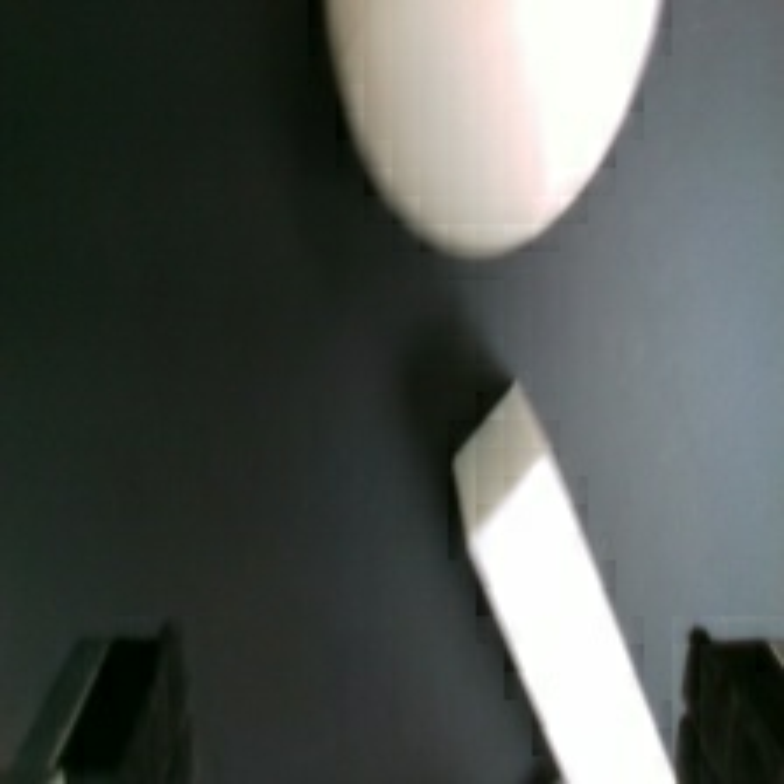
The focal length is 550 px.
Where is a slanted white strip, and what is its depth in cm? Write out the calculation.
Position in the image: (544, 579)
Edges: (497, 620), (598, 581)
Apparent size = √((598 - 497)² + (620 - 581)²) = 108 px
True size ≈ 2.3 cm
Distance from the camera = focal length · true size / apparent size = 550 · 2.3 / 108 = 11.7 cm
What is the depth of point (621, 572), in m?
0.157
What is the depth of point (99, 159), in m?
0.138
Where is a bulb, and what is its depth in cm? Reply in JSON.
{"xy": [491, 106], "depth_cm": 8.6}
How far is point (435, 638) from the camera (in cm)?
15.9
